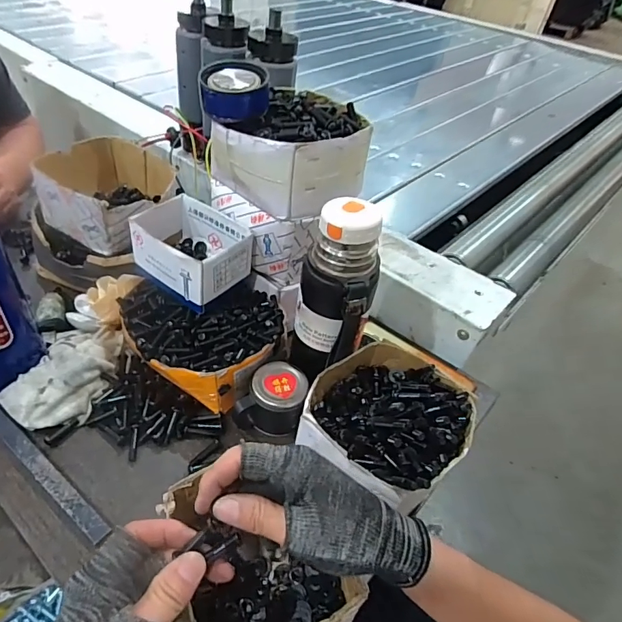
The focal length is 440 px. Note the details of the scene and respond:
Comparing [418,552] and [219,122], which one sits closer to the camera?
[418,552]

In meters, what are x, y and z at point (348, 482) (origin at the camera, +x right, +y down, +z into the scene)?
(0.023, 0.112, 0.285)

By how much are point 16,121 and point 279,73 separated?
23.14 inches

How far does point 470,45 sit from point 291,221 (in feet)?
5.34

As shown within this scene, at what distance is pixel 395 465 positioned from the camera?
39.4 cm

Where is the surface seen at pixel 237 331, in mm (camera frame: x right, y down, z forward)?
(-82, 23, 486)

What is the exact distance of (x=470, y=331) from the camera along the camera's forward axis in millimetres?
582

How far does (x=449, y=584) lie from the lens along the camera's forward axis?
29.8 cm

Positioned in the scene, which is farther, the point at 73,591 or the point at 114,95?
the point at 114,95

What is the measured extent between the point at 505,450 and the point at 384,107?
1000 millimetres

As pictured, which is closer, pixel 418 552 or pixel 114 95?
pixel 418 552

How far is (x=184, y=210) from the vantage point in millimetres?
544

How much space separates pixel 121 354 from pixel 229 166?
0.25 meters

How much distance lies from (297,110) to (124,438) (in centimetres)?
39.4

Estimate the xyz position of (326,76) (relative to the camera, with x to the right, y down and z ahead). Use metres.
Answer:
(0.037, -0.682, 1.370)

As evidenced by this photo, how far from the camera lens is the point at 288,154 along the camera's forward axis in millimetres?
439

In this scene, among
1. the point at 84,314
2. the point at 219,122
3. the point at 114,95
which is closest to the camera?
the point at 219,122

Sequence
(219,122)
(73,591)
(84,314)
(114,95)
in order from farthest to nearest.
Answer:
(114,95) > (84,314) > (219,122) > (73,591)

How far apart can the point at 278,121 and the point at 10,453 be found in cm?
43.4

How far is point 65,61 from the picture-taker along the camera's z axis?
3.664 feet

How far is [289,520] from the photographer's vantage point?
0.27 m

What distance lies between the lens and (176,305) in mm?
491

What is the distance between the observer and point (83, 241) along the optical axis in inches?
22.79
